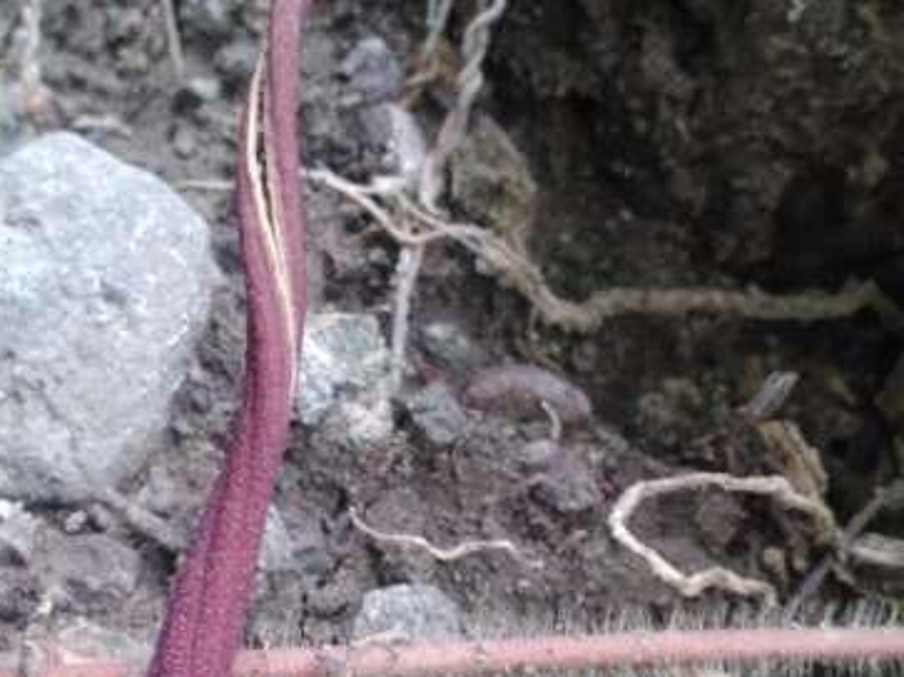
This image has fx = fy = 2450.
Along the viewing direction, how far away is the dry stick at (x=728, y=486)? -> Its depth is about 14.1 cm.
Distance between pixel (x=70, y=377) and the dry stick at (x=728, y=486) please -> My estimate is 3.8 cm.
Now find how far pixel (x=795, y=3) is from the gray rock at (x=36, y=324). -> Just about 4.8 cm.
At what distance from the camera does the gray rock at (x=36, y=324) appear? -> Looks like 13.9 cm.
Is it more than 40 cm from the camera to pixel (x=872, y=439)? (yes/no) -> no
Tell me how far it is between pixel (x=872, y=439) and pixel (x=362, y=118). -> 3.8 cm or so.
